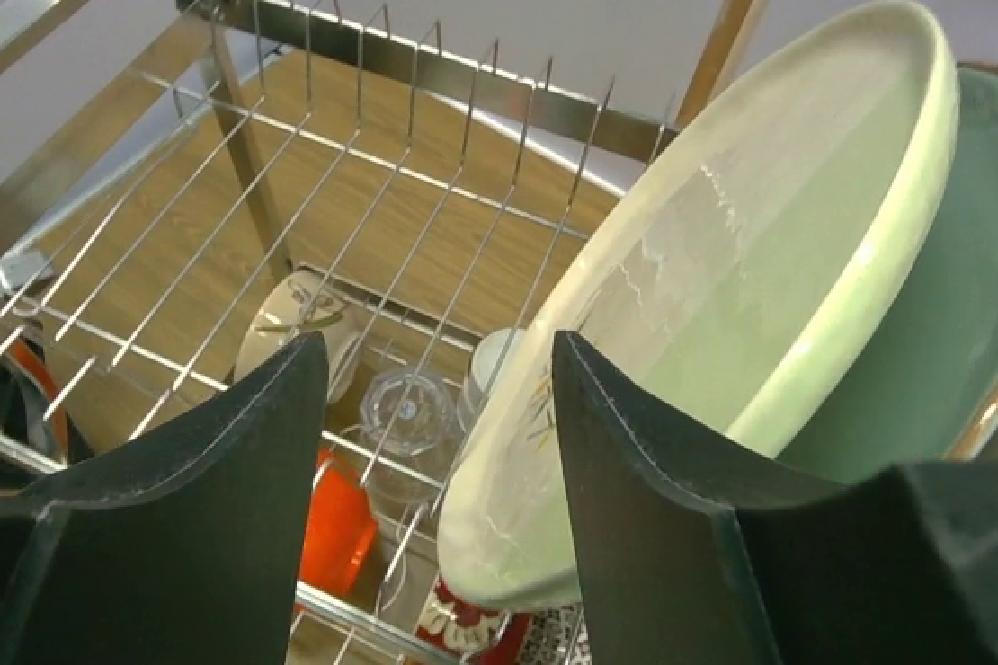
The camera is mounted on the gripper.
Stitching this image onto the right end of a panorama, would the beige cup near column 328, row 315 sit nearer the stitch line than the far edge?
yes

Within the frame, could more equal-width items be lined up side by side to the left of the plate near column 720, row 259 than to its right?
yes

